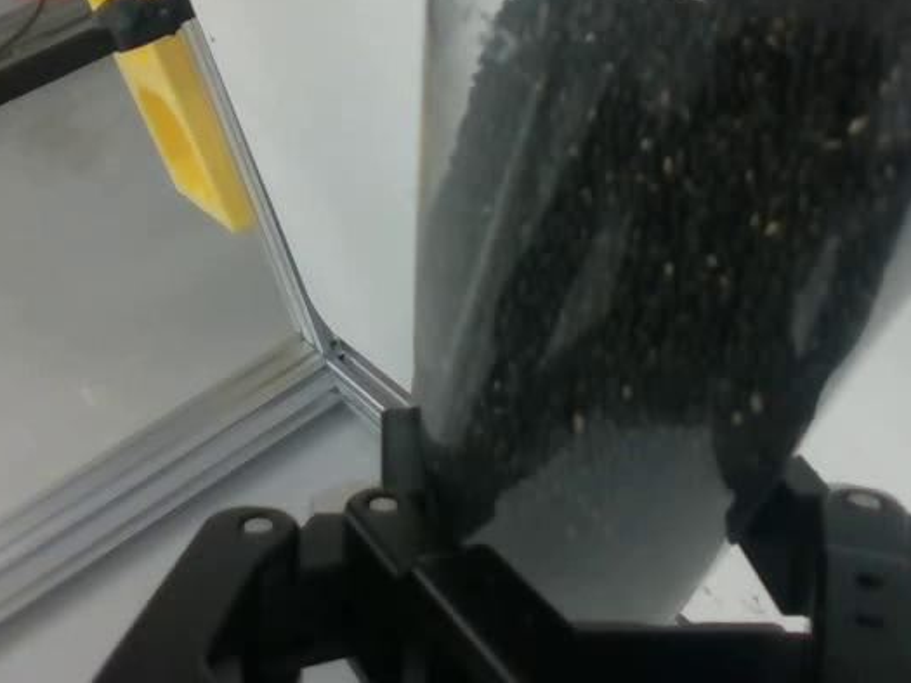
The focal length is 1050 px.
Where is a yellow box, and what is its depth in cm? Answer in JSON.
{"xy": [165, 96], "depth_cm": 87.7}
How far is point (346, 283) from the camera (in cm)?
70.3
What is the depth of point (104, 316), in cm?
117.5
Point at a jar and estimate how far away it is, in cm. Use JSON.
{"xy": [677, 231], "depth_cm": 12.3}
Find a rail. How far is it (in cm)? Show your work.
Location: (191, 460)
Endpoints: (59, 483), (103, 556)
Apparent span = √((103 − 59)² + (556 − 483)²) = 85 px
Physical span ≈ 7.2 cm
Depth = focal length × physical span ÷ apparent span = 1050 × 7.2 ÷ 85 = 88.9 cm
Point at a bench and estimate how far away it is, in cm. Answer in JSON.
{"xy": [313, 59], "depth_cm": 55.3}
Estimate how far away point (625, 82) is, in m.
0.120
